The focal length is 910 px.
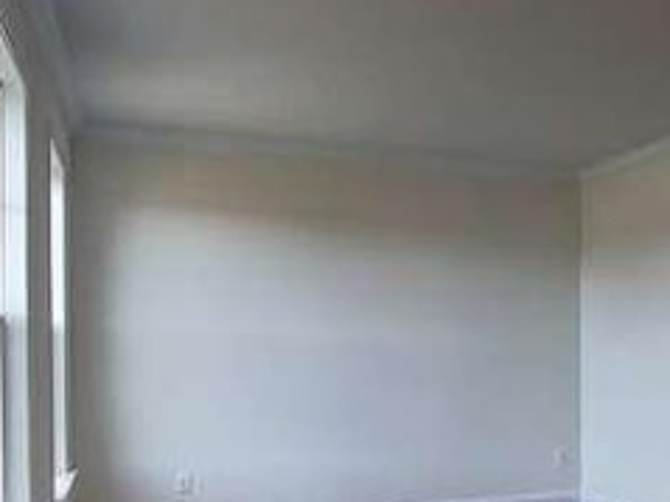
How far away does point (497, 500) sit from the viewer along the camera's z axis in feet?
21.2

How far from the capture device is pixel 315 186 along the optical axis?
6.38 metres

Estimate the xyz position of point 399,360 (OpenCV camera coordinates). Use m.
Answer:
(0.46, 0.77, 6.39)

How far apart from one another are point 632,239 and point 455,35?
2.71 meters

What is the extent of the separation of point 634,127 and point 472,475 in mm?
2746

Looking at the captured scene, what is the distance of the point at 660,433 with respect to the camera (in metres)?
5.61

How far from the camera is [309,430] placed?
20.4ft

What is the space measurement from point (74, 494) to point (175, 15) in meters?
3.03

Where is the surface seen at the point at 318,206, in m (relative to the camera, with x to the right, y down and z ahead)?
(-0.08, -0.29, 6.37)

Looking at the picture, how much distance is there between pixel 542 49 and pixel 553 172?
9.14 ft

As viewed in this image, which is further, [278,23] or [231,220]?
[231,220]

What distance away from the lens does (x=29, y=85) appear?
3789 millimetres

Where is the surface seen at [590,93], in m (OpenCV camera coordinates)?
(1.35, -0.84, 4.75)

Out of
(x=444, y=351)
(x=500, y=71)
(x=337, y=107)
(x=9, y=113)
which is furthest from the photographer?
(x=444, y=351)

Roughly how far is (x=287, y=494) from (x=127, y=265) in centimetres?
178

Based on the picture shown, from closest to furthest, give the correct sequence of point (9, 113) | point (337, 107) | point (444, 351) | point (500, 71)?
1. point (9, 113)
2. point (500, 71)
3. point (337, 107)
4. point (444, 351)

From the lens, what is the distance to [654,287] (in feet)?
19.0

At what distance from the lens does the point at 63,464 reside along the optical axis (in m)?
5.20

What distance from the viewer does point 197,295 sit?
6140 millimetres

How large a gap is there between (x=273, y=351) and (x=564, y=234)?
7.72ft

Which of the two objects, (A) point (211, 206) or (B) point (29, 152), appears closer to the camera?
(B) point (29, 152)

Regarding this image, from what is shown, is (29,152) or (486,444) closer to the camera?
(29,152)

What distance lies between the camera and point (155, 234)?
6117 millimetres
